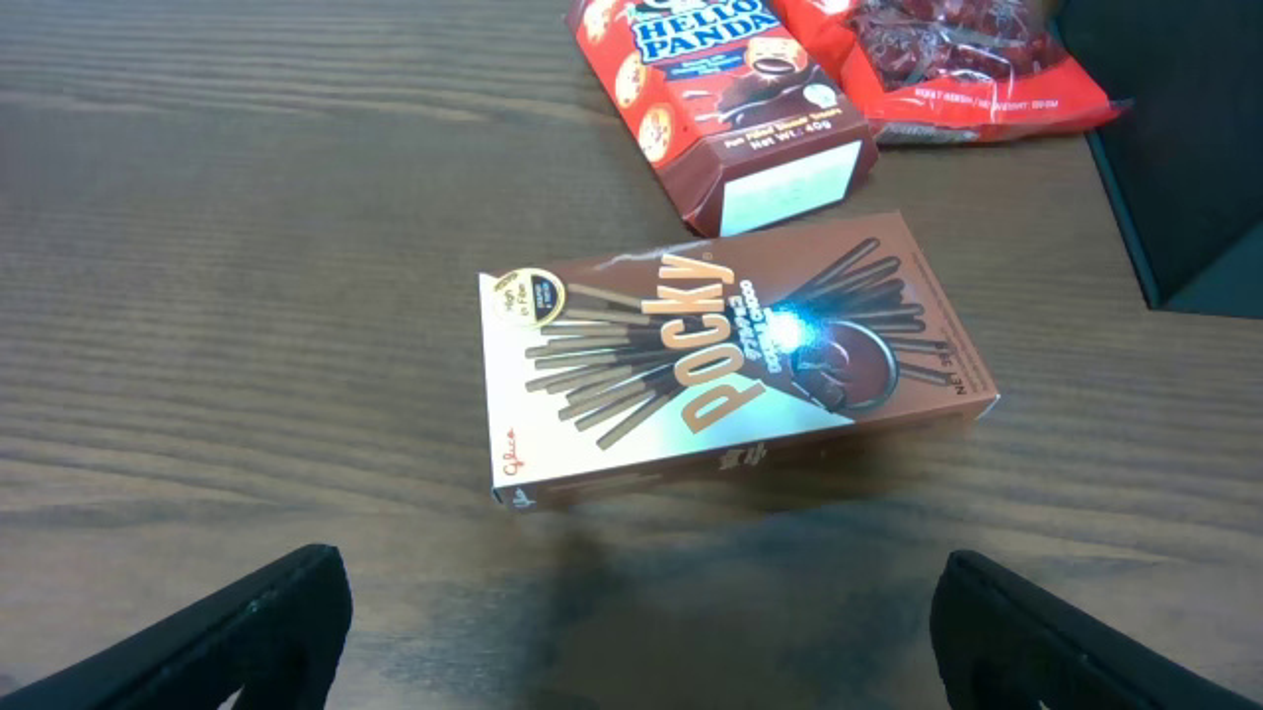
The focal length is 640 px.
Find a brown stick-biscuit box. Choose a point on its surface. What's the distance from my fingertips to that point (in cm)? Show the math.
Where the fingertips would meet: pixel (630, 582), depth ≈ 9.5 cm
Brown stick-biscuit box: pixel (691, 355), depth ≈ 19.4 cm
Forward = object depth − fingertip depth = 19.4 − 9.5 = 9.9 cm
Right of the fingertips ≈ 1.8 cm
Down from the fingertips ≈ -3.4 cm
Straight-line distance = √(forward² + right² + down²) = √(9.9² + 1.8² + (-3.4)²) = 10.6 cm
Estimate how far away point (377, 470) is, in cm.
20.2
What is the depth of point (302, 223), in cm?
25.8
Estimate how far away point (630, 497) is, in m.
0.195
